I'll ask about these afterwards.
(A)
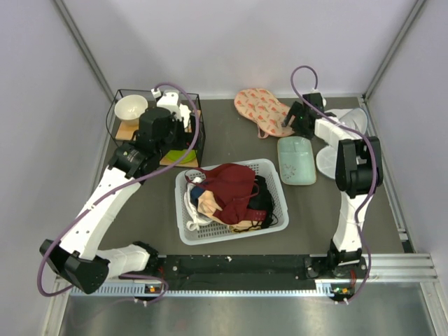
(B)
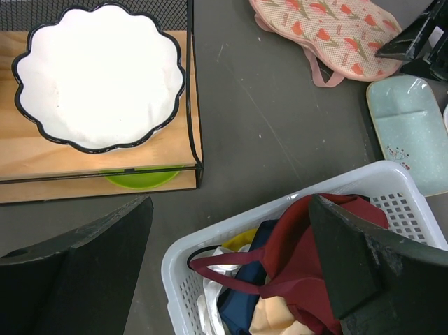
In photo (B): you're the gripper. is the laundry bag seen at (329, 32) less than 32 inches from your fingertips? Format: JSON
{"result": true}
